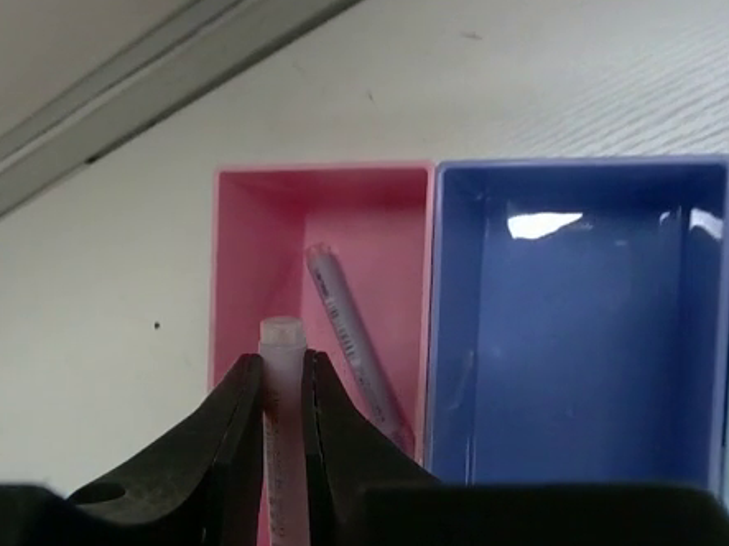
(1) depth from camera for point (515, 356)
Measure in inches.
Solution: From the lens, point (515, 356) is about 9.8in away.
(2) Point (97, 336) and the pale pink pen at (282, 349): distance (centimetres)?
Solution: The actual distance between point (97, 336) and the pale pink pen at (282, 349) is close to 21.7cm.
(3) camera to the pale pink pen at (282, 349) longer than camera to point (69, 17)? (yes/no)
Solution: no
